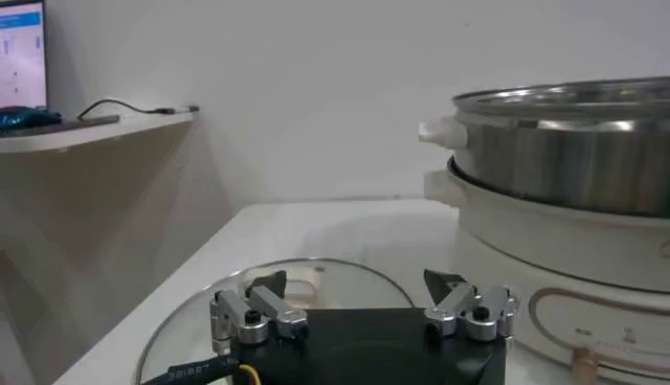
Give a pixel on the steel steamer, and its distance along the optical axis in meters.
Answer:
(570, 146), 0.238 meters

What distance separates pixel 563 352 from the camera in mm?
280

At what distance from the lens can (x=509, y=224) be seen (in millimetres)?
289

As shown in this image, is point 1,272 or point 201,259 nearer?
point 201,259

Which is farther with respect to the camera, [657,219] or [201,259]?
[201,259]

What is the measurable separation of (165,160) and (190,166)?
0.06 m

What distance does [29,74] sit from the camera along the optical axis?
722 millimetres

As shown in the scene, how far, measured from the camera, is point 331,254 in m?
0.53

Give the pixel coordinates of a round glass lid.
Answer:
(314, 288)

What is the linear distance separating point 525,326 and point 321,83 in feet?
1.82

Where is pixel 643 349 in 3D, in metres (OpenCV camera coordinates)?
(0.223, 0.110, 0.248)

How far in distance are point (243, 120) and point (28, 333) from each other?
3.296 feet

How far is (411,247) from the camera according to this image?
529mm

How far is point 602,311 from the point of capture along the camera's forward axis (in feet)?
0.83

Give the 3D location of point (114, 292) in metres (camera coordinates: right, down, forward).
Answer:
(-0.614, 0.262, 0.954)

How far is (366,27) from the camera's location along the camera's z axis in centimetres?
64.3

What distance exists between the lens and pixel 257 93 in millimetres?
715

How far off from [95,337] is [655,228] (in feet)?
4.23

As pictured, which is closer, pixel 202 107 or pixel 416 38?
pixel 416 38
